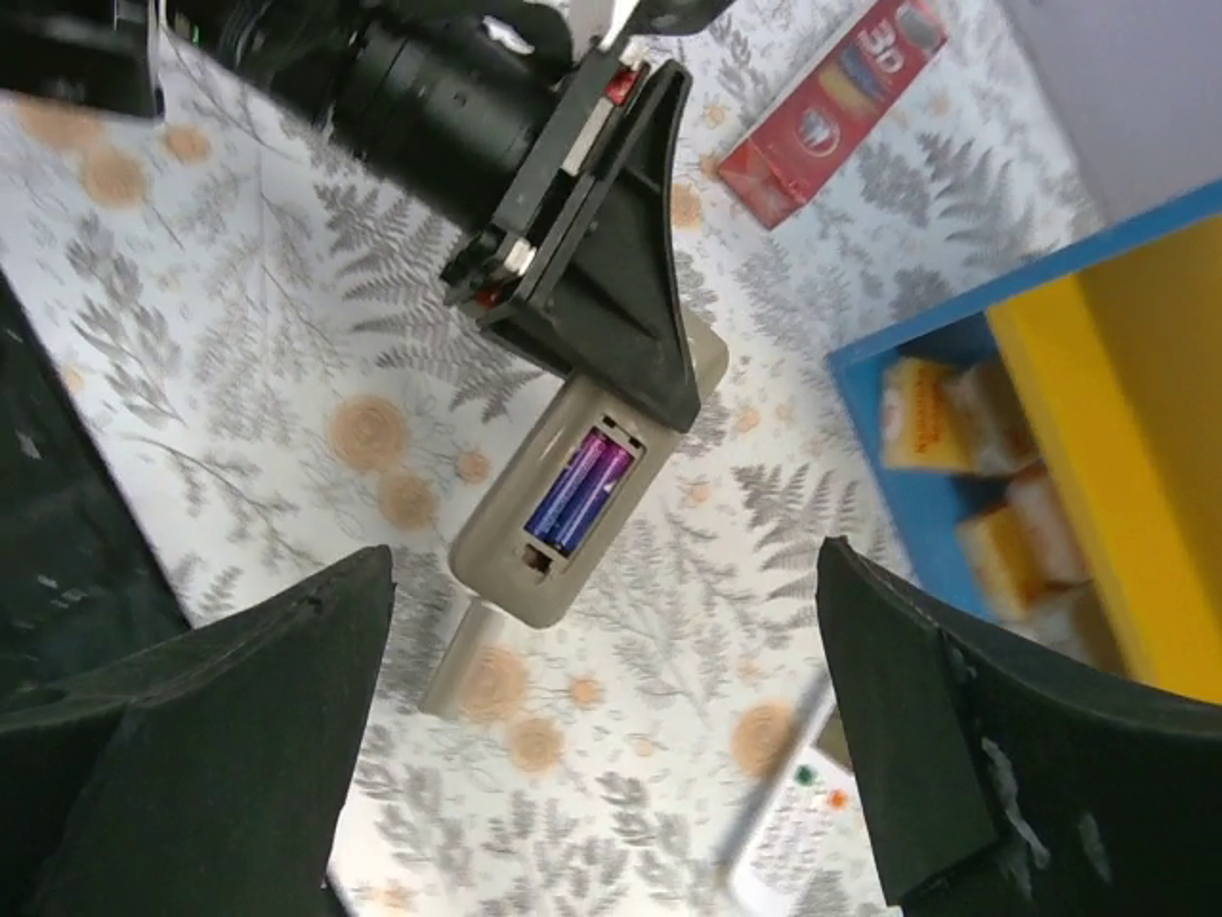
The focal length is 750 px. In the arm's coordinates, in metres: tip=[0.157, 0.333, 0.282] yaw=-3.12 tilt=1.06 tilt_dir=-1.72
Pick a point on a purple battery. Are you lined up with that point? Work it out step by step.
Purple battery: at (583, 459)
Where the gripper would land, going straight down: (509, 575)
Error right in the picture ~ 0.024 m
Error up in the picture ~ 0.040 m
Picture right, in the arm's axes = (cos(yaw), sin(yaw)) = (cos(-3.12), sin(-3.12)) = (-1.000, -0.022)
Picture up, in the arm's axes = (-sin(yaw), cos(yaw)) = (0.022, -1.000)
Move = error right * picture right + error up * picture up = 0.024 * (-1.000, -0.022) + 0.040 * (0.022, -1.000) = (-0.023, -0.041) m
Goal = tip + move = (0.157, 0.333) + (-0.023, -0.041) = (0.134, 0.292) m
Length of the move = sqrt((-0.023)**2 + (-0.041)**2) = 0.047 m
Lined up (within 0.02 m)? 0.047 >= 0.02, so no
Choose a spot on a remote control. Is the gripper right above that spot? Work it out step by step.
Remote control: at (774, 868)
Where the gripper would land, going straight down: (509, 575)
Error right in the picture ~ 0.173 m
Error up in the picture ~ -0.158 m
Picture right, in the arm's axes = (cos(yaw), sin(yaw)) = (cos(-3.12), sin(-3.12)) = (-1.000, -0.022)
Picture up, in the arm's axes = (-sin(yaw), cos(yaw)) = (0.022, -1.000)
Move = error right * picture right + error up * picture up = 0.173 * (-1.000, -0.022) + (-0.158) * (0.022, -1.000) = (-0.176, 0.154) m
Goal = tip + move = (0.157, 0.333) + (-0.176, 0.154) = (-0.019, 0.487) m
Length of the move = sqrt((-0.176)**2 + 0.154**2) = 0.234 m
Lined up (within 0.02 m)? 0.234 >= 0.02, so no
